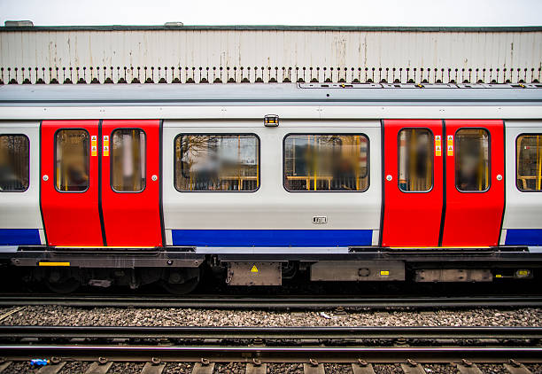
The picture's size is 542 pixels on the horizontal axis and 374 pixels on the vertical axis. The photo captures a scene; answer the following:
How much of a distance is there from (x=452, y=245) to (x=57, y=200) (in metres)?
6.13

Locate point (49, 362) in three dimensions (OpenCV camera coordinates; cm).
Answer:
(-258, 203, 426)

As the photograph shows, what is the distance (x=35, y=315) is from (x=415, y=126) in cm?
649

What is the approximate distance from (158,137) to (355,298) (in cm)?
417

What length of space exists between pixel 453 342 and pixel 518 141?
3.14 m

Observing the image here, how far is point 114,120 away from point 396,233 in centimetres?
463

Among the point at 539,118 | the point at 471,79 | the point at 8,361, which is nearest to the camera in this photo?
the point at 8,361

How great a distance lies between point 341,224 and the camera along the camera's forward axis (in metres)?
5.61

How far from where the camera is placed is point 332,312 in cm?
577

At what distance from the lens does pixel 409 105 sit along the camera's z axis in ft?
18.3

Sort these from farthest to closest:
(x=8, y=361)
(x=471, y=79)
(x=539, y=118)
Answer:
(x=471, y=79)
(x=539, y=118)
(x=8, y=361)

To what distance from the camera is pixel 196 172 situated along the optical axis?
5.61 meters

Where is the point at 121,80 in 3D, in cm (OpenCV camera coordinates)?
(-332, -237, 814)

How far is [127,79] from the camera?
8.47 m

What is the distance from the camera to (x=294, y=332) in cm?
497

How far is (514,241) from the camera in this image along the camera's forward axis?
5707 mm

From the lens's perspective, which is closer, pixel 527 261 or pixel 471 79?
pixel 527 261

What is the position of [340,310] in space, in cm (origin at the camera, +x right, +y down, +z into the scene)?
(110, 195, 580)

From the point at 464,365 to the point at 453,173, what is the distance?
8.72 feet

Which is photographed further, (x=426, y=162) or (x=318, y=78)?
(x=318, y=78)

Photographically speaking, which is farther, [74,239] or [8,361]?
[74,239]

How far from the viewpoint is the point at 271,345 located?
15.7 feet

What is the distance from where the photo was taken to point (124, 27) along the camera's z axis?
8.38 m
